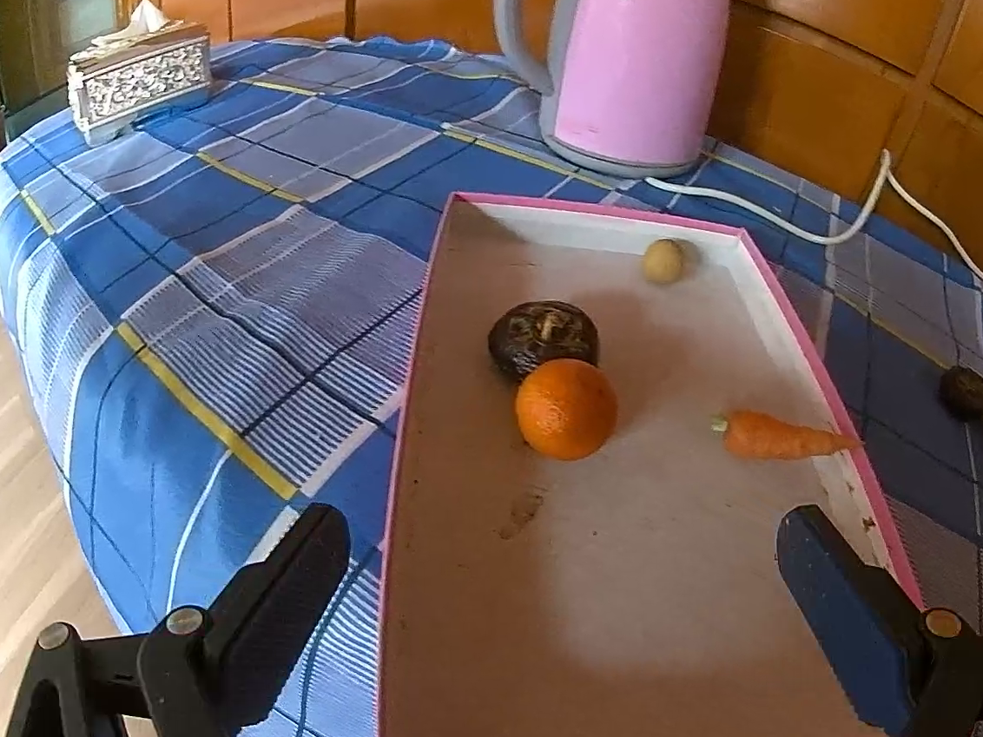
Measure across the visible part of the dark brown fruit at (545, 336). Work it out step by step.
Actual span ≈ 4.8 cm
Edges: (488, 351), (595, 325)
Span in the image = √((595 − 488)² + (351 − 325)²) = 110 px
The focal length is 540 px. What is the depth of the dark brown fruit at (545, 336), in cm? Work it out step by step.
Distance from the camera = focal length × actual span ÷ span in the image = 540 × 4.8 ÷ 110 = 23.6 cm
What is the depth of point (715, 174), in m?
0.448
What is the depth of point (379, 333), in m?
0.247
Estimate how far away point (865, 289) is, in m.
0.365
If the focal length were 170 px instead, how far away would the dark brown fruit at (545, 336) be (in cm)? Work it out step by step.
Distance from the camera = focal length × actual span ÷ span in the image = 170 × 4.8 ÷ 110 = 7.4 cm
